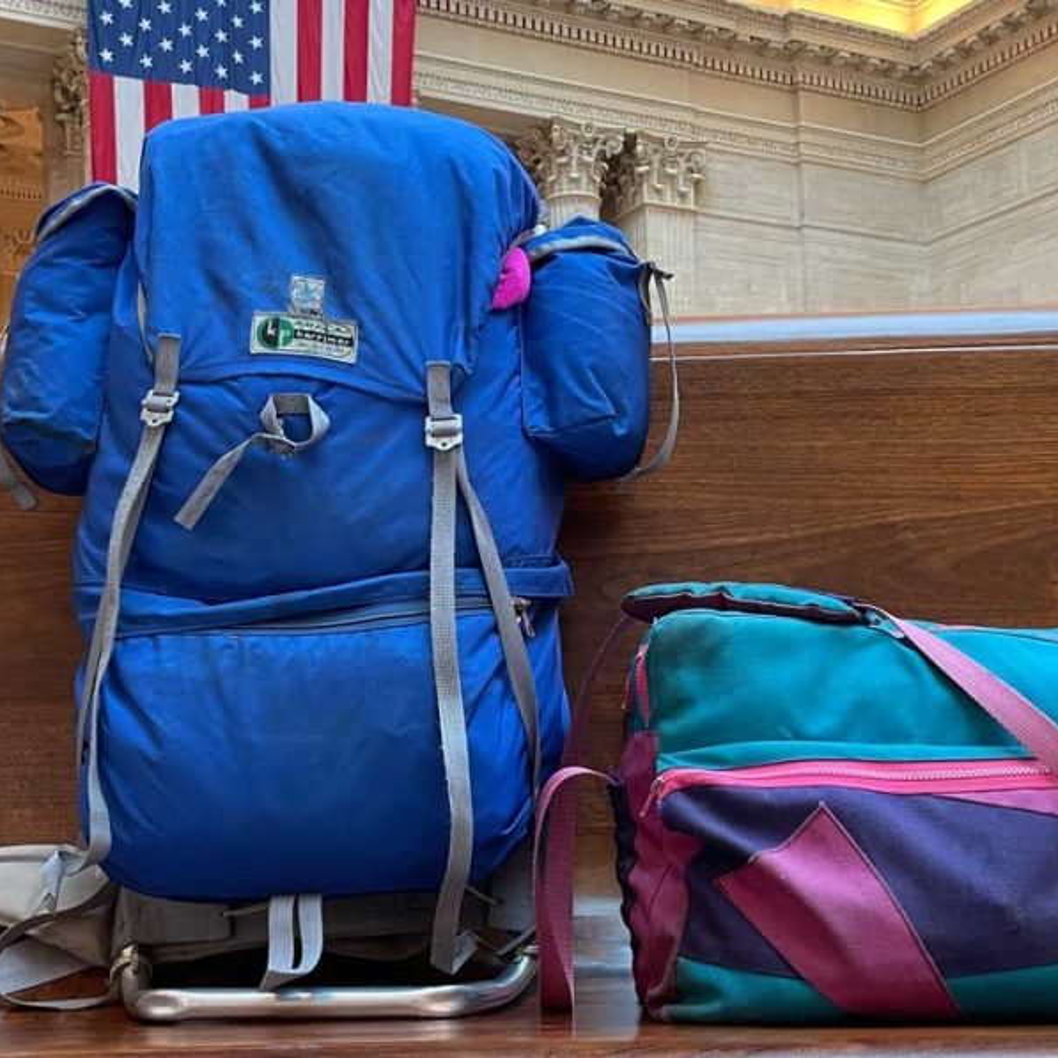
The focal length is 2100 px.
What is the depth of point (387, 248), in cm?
184.7
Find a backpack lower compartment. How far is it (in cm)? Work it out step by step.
Pixel: (314, 752)
Opposite edges: (82, 796), (564, 711)
Span in the image = √((564 - 82)² + (796 - 711)²) = 489 px
Real span ≈ 40.8 cm
Depth = focal length · real span / span in the image = 2100 · 40.8 / 489 = 175.2 cm
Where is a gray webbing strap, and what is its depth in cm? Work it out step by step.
Pixel: (447, 661)
Opposite edges: (436, 362), (454, 972)
Span in the image = √((454 - 436)² + (972 - 362)²) = 610 px
Real span ≈ 51.4 cm
Depth = focal length · real span / span in the image = 2100 · 51.4 / 610 = 177.0 cm
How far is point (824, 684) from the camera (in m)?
1.725
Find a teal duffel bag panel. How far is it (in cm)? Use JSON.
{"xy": [908, 688], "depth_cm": 173.2}
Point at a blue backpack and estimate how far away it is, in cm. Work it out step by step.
Pixel: (300, 553)
Opposite edges: (190, 1011), (408, 110)
Span in the image = √((408 - 190)² + (1011 - 110)²) = 927 px
Real span ≈ 80.0 cm
Depth = focal length · real span / span in the image = 2100 · 80.0 / 927 = 181.2 cm
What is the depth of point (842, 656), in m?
1.745
